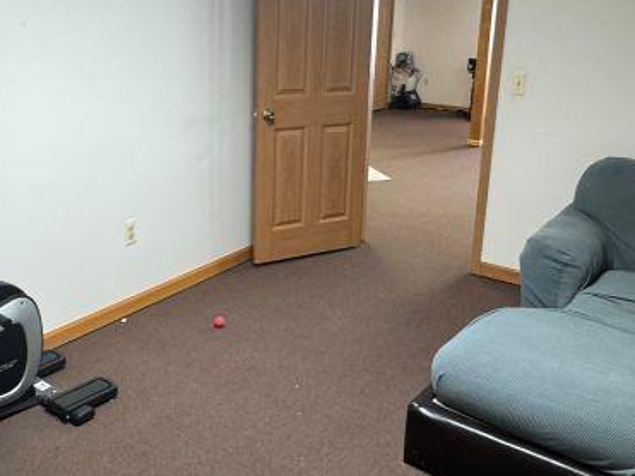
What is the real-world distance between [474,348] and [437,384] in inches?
6.7

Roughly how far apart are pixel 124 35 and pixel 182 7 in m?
0.40

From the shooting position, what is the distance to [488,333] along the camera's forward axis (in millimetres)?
2291

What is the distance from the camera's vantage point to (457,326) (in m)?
3.32

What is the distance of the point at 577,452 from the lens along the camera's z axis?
1.93 m

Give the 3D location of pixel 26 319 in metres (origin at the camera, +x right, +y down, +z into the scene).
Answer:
(-1.05, 0.29, 2.41)

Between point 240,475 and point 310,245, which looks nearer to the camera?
point 240,475

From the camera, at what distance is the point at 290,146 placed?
383 centimetres

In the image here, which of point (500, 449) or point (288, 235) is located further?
point (288, 235)

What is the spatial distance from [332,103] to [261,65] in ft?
1.81

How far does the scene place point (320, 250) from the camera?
13.7ft

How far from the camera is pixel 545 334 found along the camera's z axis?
7.47 ft

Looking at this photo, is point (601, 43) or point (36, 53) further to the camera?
point (601, 43)

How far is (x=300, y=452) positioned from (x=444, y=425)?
20.3 inches

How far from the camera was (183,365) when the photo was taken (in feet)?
9.41

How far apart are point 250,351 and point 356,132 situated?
1.67 meters

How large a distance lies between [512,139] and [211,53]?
66.7 inches

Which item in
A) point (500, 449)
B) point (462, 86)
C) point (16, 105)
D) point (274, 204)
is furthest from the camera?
point (462, 86)

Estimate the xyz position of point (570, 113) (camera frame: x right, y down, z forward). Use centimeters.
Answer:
(130, -64, 348)

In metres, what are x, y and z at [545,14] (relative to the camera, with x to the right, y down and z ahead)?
(1.17, -1.15, 3.42)

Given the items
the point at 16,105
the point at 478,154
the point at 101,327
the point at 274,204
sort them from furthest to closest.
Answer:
1. the point at 478,154
2. the point at 274,204
3. the point at 101,327
4. the point at 16,105

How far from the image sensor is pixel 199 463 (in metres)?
2.29

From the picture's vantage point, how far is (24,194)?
2723 mm
